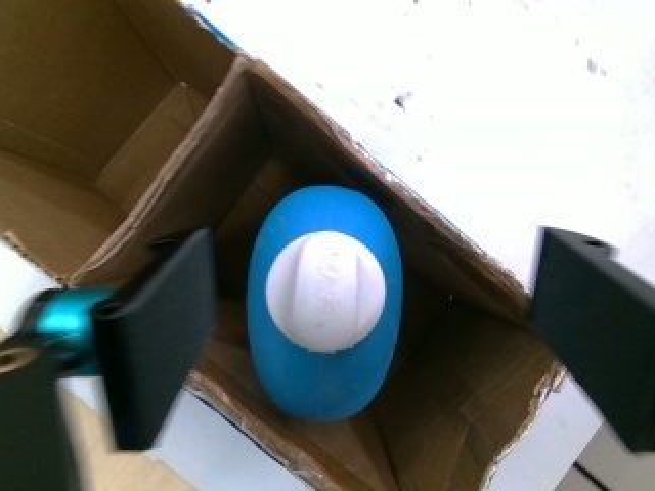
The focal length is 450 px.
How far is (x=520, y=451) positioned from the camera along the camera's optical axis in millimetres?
312

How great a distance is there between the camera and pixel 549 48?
319mm

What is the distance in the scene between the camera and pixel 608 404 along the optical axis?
7.8 cm

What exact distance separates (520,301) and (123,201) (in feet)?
0.87

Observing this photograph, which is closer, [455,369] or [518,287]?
[518,287]

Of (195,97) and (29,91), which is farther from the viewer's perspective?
(195,97)

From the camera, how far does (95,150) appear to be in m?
0.29

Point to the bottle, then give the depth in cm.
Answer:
(324, 395), 14.8 cm

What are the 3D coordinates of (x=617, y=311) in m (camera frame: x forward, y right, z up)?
(0.076, 0.050, -0.011)

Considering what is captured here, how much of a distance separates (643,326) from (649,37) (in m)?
0.35

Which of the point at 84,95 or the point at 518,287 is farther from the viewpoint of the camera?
the point at 84,95

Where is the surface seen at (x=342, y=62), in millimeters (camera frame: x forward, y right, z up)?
(317, 11, 131)

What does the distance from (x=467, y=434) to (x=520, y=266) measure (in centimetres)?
17.4

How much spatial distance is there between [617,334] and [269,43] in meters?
0.30

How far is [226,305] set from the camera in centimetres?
29.3

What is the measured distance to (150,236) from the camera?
0.17 metres

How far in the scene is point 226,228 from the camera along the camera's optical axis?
12.13 inches

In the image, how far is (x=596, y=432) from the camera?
1.049ft
